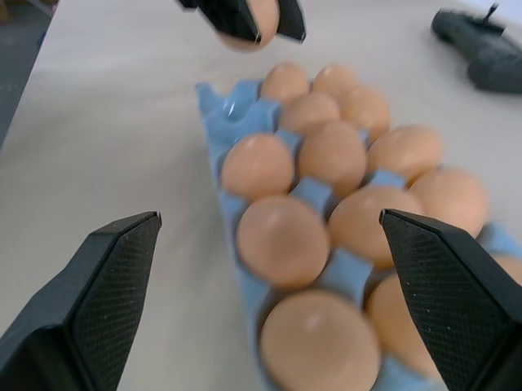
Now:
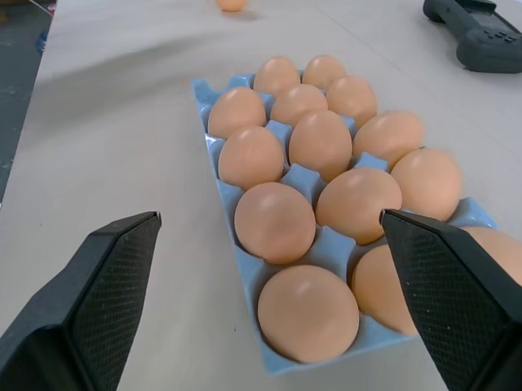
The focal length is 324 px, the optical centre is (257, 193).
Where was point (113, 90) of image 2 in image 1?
[113, 92]
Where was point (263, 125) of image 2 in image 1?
[272, 133]
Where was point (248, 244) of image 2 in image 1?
[252, 265]
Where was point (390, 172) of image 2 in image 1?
[407, 190]
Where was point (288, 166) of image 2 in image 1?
[297, 179]
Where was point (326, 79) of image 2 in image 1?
[338, 89]
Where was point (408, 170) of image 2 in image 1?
[428, 189]
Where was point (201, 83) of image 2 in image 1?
[206, 88]
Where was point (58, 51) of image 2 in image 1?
[58, 50]
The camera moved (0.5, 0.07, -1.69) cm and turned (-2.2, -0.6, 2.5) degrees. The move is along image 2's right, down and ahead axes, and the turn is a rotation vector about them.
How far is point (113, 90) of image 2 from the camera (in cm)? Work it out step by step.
In image 1: (113, 92)
Lens distortion: small
Corrected for the turn = (113, 92) rotated by (2.2, 0.6, -2.5) degrees = (111, 85)
Parallax in y = 85 − 90 = -5 px, too small to triangulate
Depth by eye ≈ 32.1 cm
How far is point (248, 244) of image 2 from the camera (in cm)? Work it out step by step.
In image 1: (252, 265)
Lens distortion: small
Corrected for the turn = (252, 265) rotated by (2.2, 0.6, -2.5) degrees = (258, 252)
Parallax in x = 258 − 248 = 10 px
Pixels from centre = 258 − 257 = 1 px
Depth = (focal length × move right − pixels from centre × move ahead) / parallax = (324 × 0.5 − 1 × (-1.69)) / 10 = (162 − (-1.69)) / 10 = 163.69 / 10 = 16.4 cm
